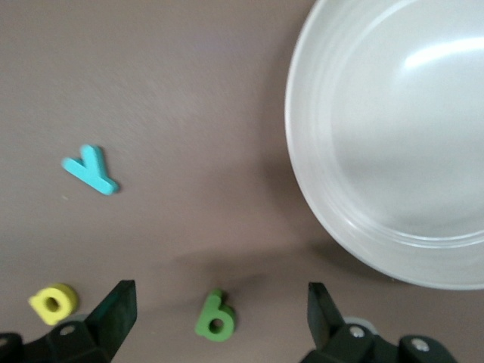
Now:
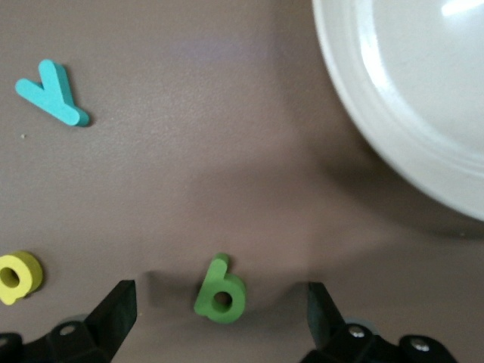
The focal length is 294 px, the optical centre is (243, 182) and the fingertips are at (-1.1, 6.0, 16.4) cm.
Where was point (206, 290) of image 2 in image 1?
[204, 317]
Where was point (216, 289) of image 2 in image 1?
[212, 316]
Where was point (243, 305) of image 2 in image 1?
[233, 329]
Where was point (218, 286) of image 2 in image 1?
[214, 314]
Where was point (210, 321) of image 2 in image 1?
[206, 340]
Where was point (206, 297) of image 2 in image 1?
[203, 322]
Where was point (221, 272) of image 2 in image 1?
[216, 304]
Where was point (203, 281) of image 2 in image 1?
[201, 310]
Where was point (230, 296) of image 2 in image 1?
[222, 322]
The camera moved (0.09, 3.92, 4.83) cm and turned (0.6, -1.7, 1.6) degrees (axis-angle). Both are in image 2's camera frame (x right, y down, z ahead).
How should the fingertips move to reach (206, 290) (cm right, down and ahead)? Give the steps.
In image 1: (204, 317)
Lens distortion: small
With the camera's turn undone = (204, 317) rotated by (-0.6, 1.7, -1.6) degrees = (217, 321)
Parallax in y = 321 - 290 = 31 px
Pixels from centre = 321 - 182 = 139 px
Depth = (focal length × move down - pixels from centre × move ahead) / parallax = (294 × 3.92 - 139 × 4.83) / 31 = (1152.48 - 671.37) / 31 = 481.11 / 31 = 15.5 cm
Right of the camera = (x - centre x) × depth / focal length = (206 - 243) × 15.5 / 294 = -2.0 cm
Down from the camera = (y - centre y) × depth / focal length = (290 - 182) × 15.5 / 294 = 5.7 cm
From the fingertips = (right, down, depth) - fingertips = (-2.0, 5.7, 15.5) - (-1.1, 6.0, 16.4) = (-0.9, -0.3, -0.9) cm
Would closing now pinch that exact spot? yes
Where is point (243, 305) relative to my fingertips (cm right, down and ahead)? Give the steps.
In image 1: (233, 329)
Lens distortion: small
With the camera's turn undone = (233, 329) rotated by (-0.6, 1.7, -1.6) degrees = (246, 333)
Parallax in y = 333 - 305 = 28 px
Pixels from centre = 333 - 182 = 151 px
Depth = (focal length × move down - pixels from centre × move ahead) / parallax = (294 × 3.92 - 151 × 4.83) / 28 = (1152.48 - 729.33) / 28 = 423.15 / 28 = 15.1 cm
Right of the camera = (x - centre x) × depth / focal length = (243 - 243) × 15.1 / 294 = 0.0 cm
Down from the camera = (y - centre y) × depth / focal length = (305 - 182) × 15.1 / 294 = 6.3 cm
From the fingertips = (right, down, depth) - fingertips = (0.0, 6.3, 15.1) - (-1.1, 6.0, 16.4) = (1.1, 0.3, -1.3) cm
Would closing now pinch that exact spot? yes
